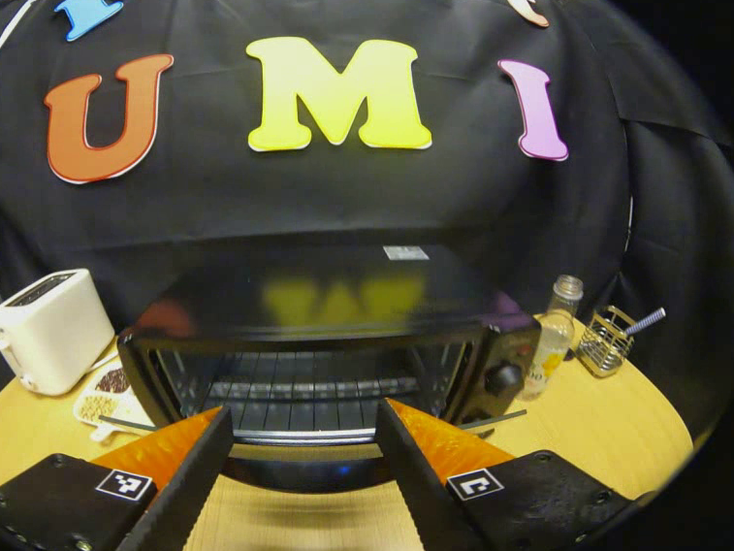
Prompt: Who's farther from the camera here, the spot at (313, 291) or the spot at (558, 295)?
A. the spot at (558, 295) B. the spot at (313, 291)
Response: A

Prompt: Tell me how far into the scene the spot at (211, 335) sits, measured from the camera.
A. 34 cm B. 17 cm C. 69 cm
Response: B

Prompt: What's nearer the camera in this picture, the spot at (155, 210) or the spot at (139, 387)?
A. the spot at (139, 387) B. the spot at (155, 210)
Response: A

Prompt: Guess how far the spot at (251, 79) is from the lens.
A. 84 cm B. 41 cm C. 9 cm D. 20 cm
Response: B

